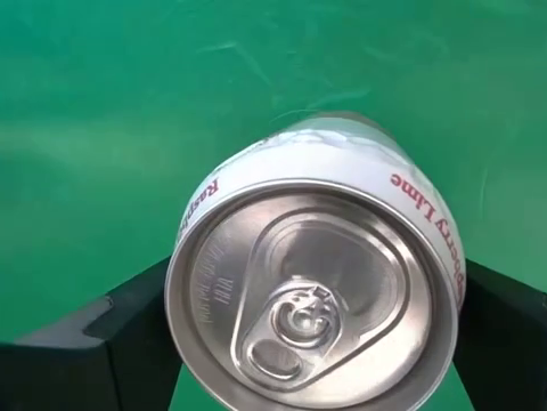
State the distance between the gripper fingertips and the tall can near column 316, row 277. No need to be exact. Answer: 3 centimetres
